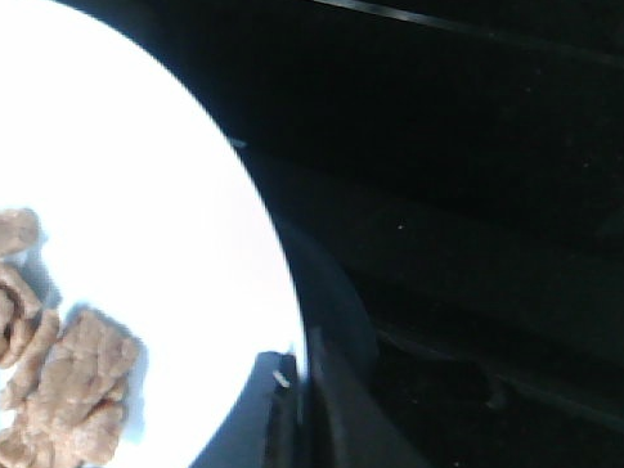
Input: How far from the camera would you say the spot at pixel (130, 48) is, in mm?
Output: Estimated at 119 mm.
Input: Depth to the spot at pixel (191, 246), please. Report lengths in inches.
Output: About 5 in from the camera.
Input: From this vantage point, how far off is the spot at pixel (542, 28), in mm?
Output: Close to 202 mm.
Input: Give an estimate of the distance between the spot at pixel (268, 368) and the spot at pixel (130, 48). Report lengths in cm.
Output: Around 6 cm, point to point.
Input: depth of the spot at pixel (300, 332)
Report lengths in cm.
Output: I'd estimate 11 cm.
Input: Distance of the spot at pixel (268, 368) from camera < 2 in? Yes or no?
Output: no
